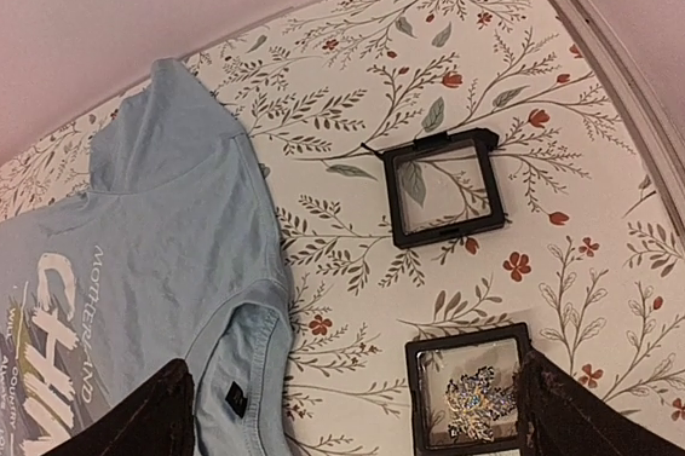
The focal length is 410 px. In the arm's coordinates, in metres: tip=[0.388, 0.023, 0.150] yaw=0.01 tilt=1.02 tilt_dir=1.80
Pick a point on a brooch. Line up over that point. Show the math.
Brooch: pixel (477, 403)
Going straight down, the gripper lands at: (438, 384)
Offset right in the picture ≈ 0.021 m
Offset up in the picture ≈ -0.013 m
Picture right, in the arm's axes = (cos(yaw), sin(yaw)) = (cos(0.01), sin(0.01)) = (1.000, 0.010)
Picture up, in the arm's axes = (-sin(yaw), cos(yaw)) = (-0.010, 1.000)
Move = offset right × picture right + offset up × picture up = 0.021 × (1.000, 0.010) + (-0.013) × (-0.010, 1.000) = (0.021, -0.013) m
Target = tip + move = (0.388, 0.023) + (0.021, -0.013) = (0.409, 0.010) m
Length of the move = √(0.021² + (-0.013)²) = 0.025 m
Lined up before the move (within 0.02 m)? 0.025 ≥ 0.02, so no
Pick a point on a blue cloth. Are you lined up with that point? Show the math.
Blue cloth: pixel (149, 269)
Going straight down, the gripper lands at: (438, 384)
Offset right in the picture ≈ -0.235 m
Offset up in the picture ≈ 0.093 m
Picture right, in the arm's axes = (cos(yaw), sin(yaw)) = (cos(0.01), sin(0.01)) = (1.000, 0.010)
Picture up, in the arm's axes = (-sin(yaw), cos(yaw)) = (-0.010, 1.000)
Move = offset right × picture right + offset up × picture up = -0.235 × (1.000, 0.010) + 0.093 × (-0.010, 1.000) = (-0.236, 0.091) m
Target = tip + move = (0.388, 0.023) + (-0.236, 0.091) = (0.152, 0.114) m
Length of the move = √((-0.236)² + 0.091²) = 0.253 m
Lined up (within 0.02 m)? 0.253 ≥ 0.02, so no
